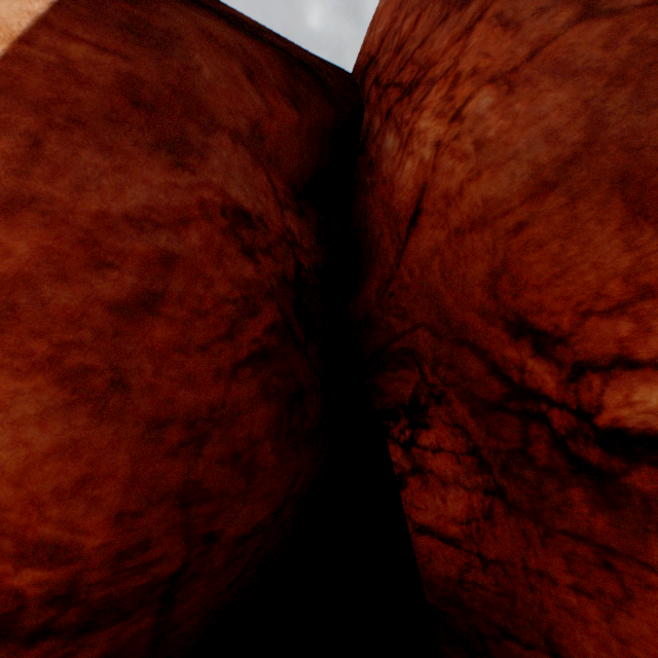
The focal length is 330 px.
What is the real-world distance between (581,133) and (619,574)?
3.70 metres

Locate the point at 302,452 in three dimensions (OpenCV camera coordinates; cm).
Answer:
(-33, 157, 416)

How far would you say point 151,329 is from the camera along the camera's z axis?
2.56 meters

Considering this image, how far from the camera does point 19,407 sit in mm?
2225

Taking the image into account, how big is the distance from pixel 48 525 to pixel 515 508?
13.5 feet

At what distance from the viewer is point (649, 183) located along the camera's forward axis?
2.40 m

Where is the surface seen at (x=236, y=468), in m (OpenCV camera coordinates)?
(-0.91, 1.38, 3.27)

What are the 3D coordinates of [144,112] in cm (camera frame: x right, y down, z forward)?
(-153, -179, 272)

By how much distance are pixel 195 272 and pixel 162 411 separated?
1163 millimetres

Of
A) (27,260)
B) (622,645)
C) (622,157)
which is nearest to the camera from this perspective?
(27,260)

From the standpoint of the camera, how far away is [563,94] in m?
2.81

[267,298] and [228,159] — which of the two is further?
[267,298]

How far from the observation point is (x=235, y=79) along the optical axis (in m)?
3.19

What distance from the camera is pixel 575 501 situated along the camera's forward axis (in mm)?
2996

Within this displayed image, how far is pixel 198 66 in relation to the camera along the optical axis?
9.62 feet

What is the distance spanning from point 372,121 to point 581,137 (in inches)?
119

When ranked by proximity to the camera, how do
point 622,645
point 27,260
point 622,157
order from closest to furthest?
1. point 27,260
2. point 622,157
3. point 622,645

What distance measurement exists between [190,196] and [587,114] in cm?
334

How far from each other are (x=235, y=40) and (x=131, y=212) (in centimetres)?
229

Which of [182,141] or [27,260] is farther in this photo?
[182,141]

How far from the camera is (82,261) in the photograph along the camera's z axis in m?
2.43

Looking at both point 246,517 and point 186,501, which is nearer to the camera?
point 186,501

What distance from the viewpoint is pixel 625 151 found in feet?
8.27
